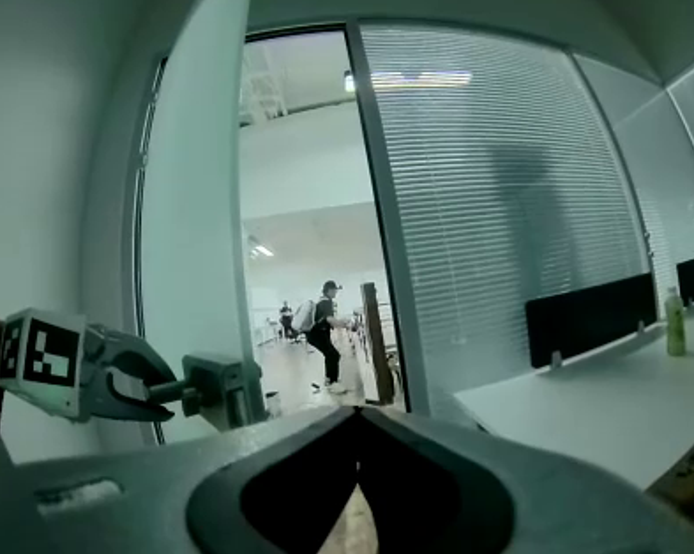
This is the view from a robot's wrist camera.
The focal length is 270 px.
Input: Depth order question: does pixel (295, 99) come after pixel (562, 381) going away from the camera? Write 1 for yes and 0 for no.
Output: 1
Input: Please compute the straight-line distance between pixel (154, 327) and pixel (304, 196). Report lengths in meters. Leave out the unit.
Output: 2.19
Input: Say the depth of pixel (429, 343). Report lengths in meters. Leave out the unit.
Output: 0.78
